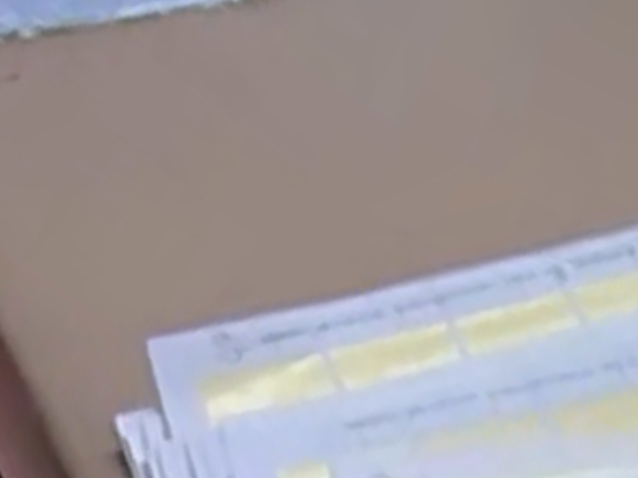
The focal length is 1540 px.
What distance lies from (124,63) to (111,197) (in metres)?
0.099

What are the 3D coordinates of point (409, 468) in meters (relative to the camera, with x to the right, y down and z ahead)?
(0.030, 0.076, 0.514)

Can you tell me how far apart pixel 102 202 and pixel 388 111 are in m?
0.499

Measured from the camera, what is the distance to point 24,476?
1.954 feet

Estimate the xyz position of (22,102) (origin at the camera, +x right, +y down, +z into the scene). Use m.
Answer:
(-0.142, -0.065, 0.745)

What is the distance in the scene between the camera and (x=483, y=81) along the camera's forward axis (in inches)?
44.19

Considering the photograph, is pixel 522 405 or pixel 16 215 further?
pixel 16 215

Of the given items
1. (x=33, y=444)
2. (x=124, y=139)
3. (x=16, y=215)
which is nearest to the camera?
(x=33, y=444)

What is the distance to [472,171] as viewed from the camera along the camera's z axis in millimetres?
1158

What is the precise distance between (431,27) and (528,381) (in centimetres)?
61.0

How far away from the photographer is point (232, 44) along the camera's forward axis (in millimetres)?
821

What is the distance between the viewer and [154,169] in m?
0.733

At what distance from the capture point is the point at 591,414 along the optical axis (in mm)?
533

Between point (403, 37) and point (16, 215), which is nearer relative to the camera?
point (16, 215)

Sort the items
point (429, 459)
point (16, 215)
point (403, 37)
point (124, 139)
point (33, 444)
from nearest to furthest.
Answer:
point (429, 459) → point (33, 444) → point (16, 215) → point (124, 139) → point (403, 37)

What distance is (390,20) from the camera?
44.41 inches

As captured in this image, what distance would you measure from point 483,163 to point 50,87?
0.472 meters

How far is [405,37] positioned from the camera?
1.129m

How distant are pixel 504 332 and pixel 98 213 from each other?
0.734 feet

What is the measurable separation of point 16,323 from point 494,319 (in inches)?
7.23

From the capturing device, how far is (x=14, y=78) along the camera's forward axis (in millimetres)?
756

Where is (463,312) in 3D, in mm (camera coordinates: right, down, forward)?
(53, 27, 564)

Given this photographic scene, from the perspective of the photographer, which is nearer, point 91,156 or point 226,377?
point 226,377
